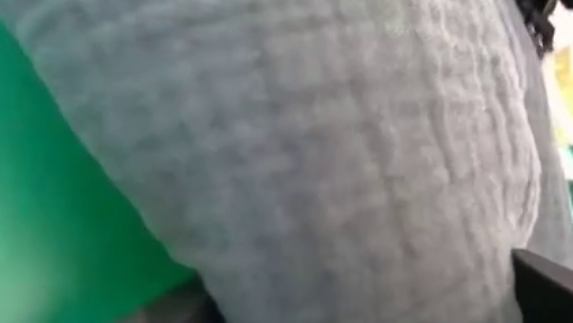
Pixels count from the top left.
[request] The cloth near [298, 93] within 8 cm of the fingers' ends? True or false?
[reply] true
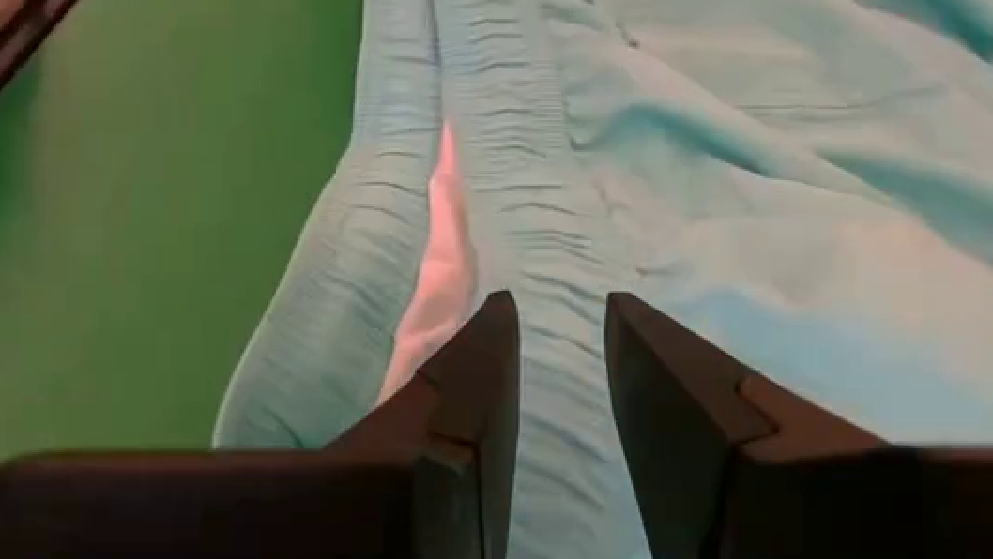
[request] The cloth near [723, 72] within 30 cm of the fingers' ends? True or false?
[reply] true
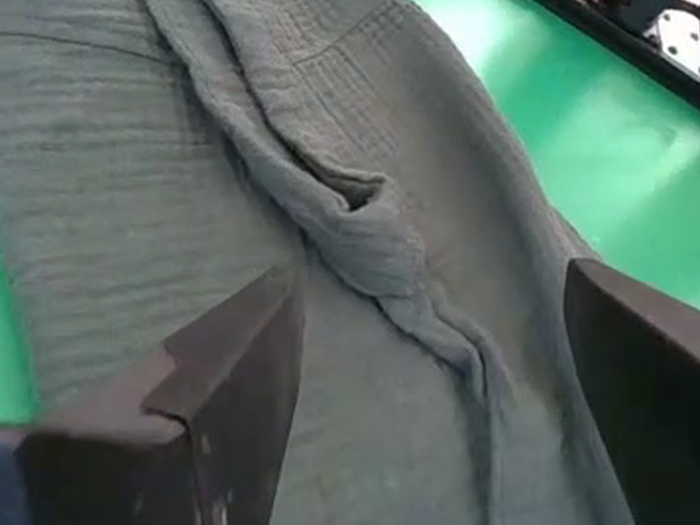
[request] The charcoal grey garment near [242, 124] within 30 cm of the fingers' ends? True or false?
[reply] true
